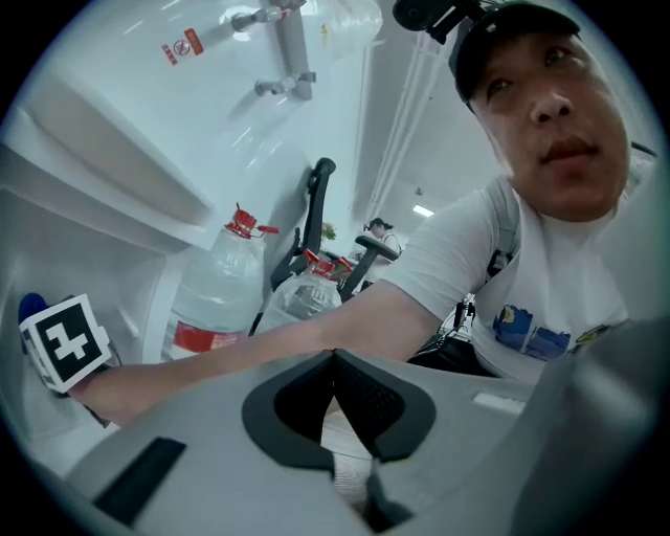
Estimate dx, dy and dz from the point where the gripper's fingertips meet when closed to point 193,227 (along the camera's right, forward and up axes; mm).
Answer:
(-181, 43, 103)

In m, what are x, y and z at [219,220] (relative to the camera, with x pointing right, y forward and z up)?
(-0.164, 0.191, 0.068)

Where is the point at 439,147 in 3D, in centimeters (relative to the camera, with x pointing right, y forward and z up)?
(192.7, 217.0, 223.1)

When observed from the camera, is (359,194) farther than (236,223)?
Yes

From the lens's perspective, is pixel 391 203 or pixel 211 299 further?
pixel 391 203

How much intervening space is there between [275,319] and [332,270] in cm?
25.1

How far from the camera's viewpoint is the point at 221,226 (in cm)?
19.9

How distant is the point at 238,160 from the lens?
18.2cm

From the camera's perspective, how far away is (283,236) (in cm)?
98.6

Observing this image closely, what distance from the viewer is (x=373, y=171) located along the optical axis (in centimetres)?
284.6

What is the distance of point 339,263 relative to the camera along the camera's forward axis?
1.854ft

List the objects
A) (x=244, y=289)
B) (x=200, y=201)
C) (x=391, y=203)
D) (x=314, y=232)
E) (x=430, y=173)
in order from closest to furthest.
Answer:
(x=200, y=201) → (x=244, y=289) → (x=314, y=232) → (x=430, y=173) → (x=391, y=203)

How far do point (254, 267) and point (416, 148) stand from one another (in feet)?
11.703

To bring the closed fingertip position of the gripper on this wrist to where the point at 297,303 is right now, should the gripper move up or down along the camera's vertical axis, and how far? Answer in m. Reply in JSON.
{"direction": "down", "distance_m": 0.046}

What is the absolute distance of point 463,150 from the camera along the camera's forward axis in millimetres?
1966

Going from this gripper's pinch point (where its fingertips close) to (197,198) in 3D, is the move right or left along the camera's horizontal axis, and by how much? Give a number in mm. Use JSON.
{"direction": "left", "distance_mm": 147}

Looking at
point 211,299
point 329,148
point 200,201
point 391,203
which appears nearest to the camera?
point 200,201

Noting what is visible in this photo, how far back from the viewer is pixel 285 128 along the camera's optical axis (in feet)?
0.743

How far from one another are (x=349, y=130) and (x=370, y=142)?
53.31 inches

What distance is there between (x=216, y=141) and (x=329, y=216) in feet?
5.857

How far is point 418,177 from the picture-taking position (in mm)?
3044

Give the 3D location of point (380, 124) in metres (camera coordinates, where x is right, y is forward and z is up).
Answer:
(0.723, 1.921, 2.265)

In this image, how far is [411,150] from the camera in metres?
2.506

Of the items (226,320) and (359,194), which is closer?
(226,320)

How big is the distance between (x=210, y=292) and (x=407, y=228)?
15.975ft

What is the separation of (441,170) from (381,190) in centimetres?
137.0

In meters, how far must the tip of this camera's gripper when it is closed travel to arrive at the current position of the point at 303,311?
0.342
